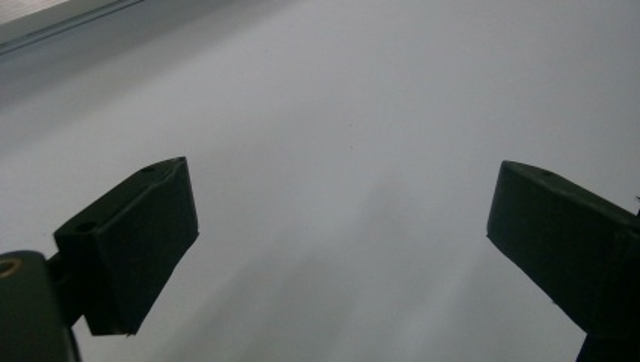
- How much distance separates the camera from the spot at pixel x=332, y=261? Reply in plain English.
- Relative to the camera, the spot at pixel x=332, y=261 sits at a depth of 13.7 cm.
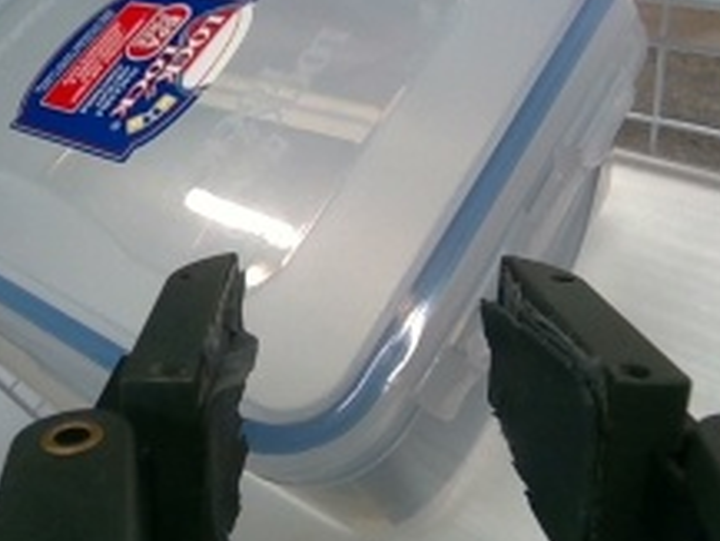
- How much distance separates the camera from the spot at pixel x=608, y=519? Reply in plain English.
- Relative to the camera, the spot at pixel x=608, y=519 sits at a depth of 7.5 cm.
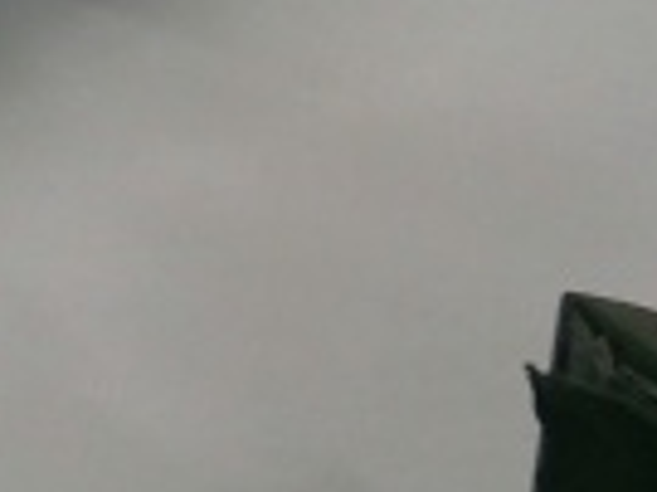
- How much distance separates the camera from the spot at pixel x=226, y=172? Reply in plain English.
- Relative to the camera, the spot at pixel x=226, y=172 sits at a depth of 18.7 cm.
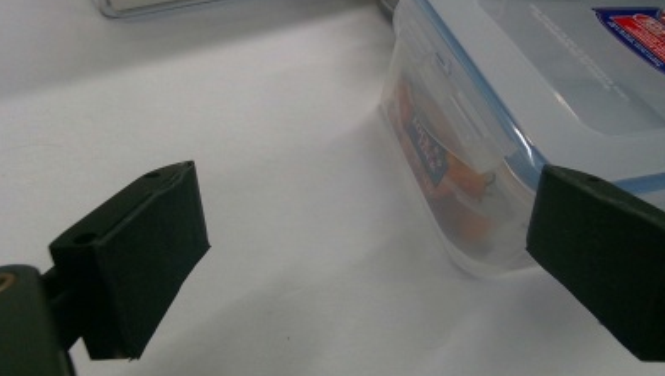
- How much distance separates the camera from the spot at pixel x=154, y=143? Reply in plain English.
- Relative to the camera, the spot at pixel x=154, y=143 sits at a depth of 16.7 cm.
